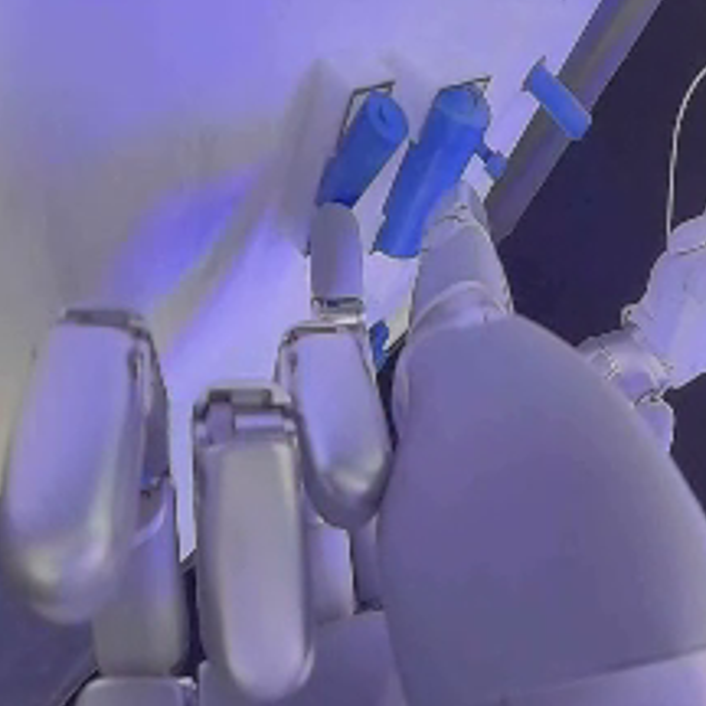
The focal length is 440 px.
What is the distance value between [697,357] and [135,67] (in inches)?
15.27

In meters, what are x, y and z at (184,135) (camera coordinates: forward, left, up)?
(0.090, 0.038, 0.038)

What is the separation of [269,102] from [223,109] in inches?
0.55

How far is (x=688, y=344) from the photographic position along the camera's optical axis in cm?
28.9

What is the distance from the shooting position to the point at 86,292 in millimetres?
94

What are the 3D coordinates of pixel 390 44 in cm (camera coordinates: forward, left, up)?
(12.2, -0.9, 7.6)

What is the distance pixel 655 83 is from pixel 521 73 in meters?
0.552

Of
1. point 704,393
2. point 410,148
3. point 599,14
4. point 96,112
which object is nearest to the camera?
point 96,112

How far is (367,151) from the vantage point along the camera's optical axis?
11.4 centimetres

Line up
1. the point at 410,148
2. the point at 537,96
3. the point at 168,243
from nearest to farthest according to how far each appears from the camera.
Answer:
the point at 168,243, the point at 410,148, the point at 537,96

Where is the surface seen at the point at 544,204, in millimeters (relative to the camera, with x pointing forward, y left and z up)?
(785, -369, 236)

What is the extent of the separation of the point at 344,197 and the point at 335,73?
1.17 inches

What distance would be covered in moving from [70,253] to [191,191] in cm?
3.2

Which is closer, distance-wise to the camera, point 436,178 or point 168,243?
point 168,243

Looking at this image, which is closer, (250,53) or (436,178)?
(250,53)

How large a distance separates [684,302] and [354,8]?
0.328 metres

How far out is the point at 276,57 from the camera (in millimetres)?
94

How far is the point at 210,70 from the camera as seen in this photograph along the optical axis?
3.29 inches

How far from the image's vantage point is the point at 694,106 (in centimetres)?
52.0

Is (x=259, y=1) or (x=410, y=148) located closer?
(x=259, y=1)

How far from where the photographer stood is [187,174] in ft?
0.323

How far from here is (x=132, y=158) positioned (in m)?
0.083

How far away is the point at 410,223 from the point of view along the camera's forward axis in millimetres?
162
